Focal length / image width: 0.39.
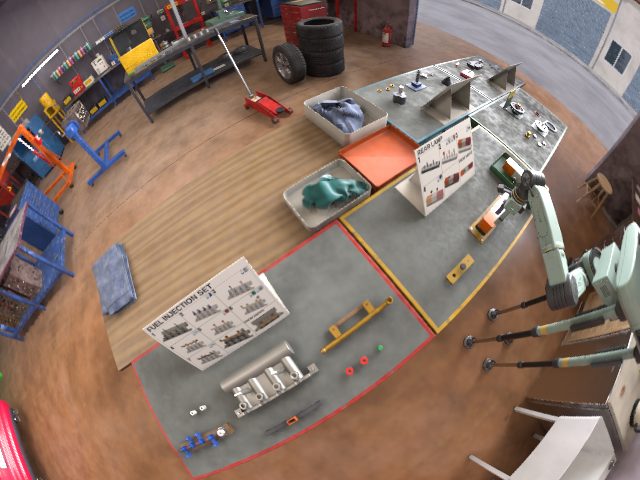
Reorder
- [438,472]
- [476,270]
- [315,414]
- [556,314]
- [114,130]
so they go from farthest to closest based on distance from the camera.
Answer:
[114,130] > [556,314] > [438,472] > [476,270] > [315,414]

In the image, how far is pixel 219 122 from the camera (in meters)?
2.674

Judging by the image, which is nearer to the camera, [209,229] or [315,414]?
[315,414]

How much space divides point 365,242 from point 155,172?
108.00 inches

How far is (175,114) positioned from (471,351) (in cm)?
452.3

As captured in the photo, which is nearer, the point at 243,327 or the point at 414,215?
the point at 243,327

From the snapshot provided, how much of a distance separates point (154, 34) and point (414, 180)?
677.0 cm

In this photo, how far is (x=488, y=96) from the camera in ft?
4.483

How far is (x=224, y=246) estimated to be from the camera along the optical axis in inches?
40.04

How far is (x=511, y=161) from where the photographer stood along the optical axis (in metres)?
1.004

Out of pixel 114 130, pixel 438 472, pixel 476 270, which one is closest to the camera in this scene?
pixel 476 270

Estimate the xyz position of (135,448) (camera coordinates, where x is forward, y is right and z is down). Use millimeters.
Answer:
(1169, -1637, 1850)

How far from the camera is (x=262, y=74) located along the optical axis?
3141 millimetres

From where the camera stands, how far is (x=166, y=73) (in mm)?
3966

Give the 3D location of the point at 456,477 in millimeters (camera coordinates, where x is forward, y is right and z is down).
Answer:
(987, 992, 1726)

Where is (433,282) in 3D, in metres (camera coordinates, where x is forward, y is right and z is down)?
(0.857, 0.429, 0.161)

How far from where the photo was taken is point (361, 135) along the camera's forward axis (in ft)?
3.816

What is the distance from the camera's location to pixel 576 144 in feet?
7.280

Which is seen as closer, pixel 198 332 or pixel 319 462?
pixel 198 332

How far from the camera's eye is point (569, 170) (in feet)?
6.581

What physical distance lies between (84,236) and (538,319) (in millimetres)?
5008

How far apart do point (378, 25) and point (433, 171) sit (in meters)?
4.604

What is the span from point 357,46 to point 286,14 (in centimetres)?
137.9
